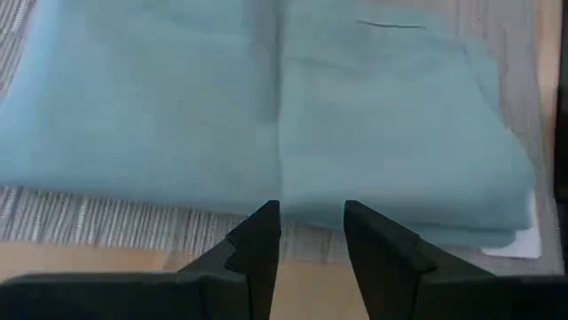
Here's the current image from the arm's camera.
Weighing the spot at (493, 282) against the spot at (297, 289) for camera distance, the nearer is the spot at (493, 282).
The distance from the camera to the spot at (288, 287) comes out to 13.2 centimeters.
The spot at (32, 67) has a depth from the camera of 12.4 centimeters.
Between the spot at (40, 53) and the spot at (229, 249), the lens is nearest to the spot at (229, 249).
